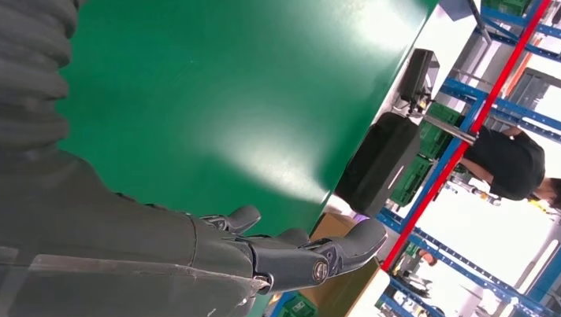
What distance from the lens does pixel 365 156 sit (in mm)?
821

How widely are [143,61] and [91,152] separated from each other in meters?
0.090

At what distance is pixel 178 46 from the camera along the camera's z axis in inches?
12.15

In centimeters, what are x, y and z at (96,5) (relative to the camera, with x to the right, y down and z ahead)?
(-12.9, -10.8, 24.3)

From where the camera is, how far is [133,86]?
0.296 meters

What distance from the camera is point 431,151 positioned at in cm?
233.5

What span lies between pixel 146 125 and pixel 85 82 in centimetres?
7.2

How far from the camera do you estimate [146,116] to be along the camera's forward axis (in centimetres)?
32.2

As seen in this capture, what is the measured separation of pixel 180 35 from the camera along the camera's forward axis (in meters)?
0.304

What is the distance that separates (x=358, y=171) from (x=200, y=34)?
58.3 cm

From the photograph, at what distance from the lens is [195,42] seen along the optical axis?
32.0cm

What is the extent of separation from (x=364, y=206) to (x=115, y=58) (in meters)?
0.664

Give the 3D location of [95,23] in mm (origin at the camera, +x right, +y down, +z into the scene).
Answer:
(-132, -97, 248)

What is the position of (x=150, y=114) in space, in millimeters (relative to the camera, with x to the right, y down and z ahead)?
(-121, -41, 324)

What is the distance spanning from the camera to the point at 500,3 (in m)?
2.149

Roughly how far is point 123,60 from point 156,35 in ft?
0.112

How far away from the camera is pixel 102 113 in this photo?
0.946ft
